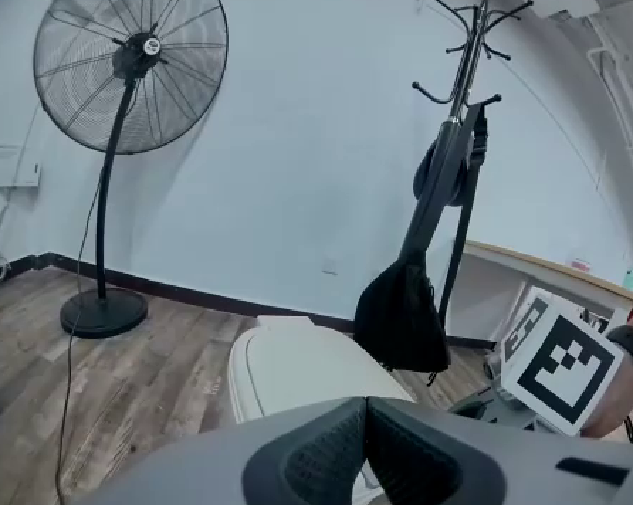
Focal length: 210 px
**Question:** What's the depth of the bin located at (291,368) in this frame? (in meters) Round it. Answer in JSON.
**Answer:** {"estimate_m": 0.26}

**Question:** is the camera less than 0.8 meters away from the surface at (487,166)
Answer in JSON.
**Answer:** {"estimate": false}

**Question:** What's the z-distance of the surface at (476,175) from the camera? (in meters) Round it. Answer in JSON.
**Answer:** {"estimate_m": 0.49}

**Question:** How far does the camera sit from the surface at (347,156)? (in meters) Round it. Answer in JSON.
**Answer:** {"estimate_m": 1.08}

